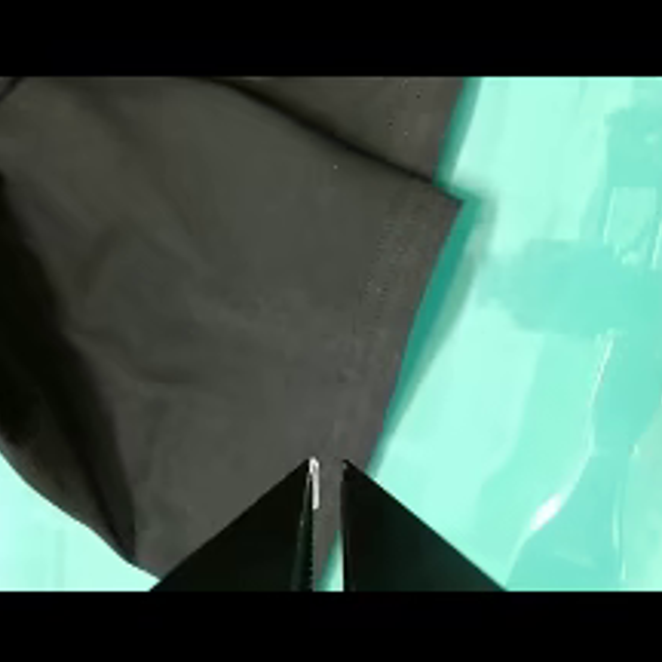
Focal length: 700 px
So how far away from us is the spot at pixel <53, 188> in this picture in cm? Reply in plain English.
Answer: The depth of the spot at pixel <53, 188> is 33.0 cm.
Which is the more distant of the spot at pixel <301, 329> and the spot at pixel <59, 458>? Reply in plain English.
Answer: Given the spot at pixel <301, 329> and the spot at pixel <59, 458>, the farther one from the lens is the spot at pixel <59, 458>.
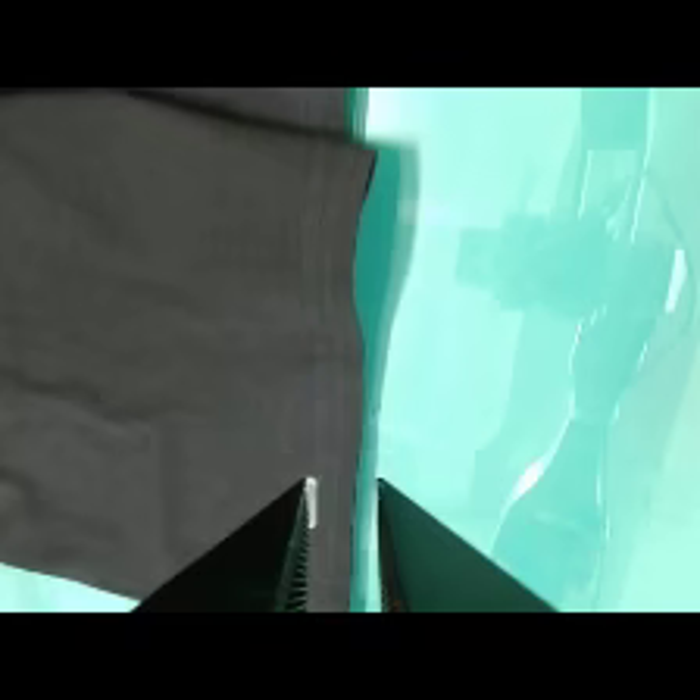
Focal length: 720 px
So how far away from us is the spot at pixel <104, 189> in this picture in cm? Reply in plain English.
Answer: The depth of the spot at pixel <104, 189> is 30.2 cm.
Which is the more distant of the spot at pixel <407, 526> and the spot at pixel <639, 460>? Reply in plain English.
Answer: Given the spot at pixel <407, 526> and the spot at pixel <639, 460>, the farther one from the lens is the spot at pixel <639, 460>.
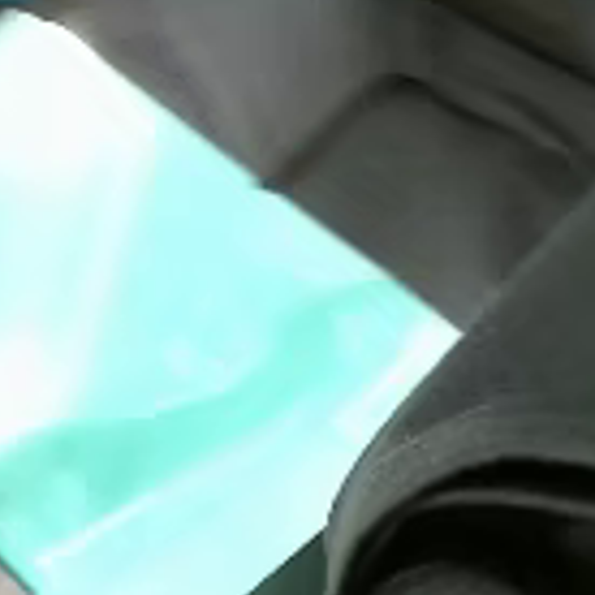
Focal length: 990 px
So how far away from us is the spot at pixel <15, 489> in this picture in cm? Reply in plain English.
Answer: The depth of the spot at pixel <15, 489> is 62.3 cm.
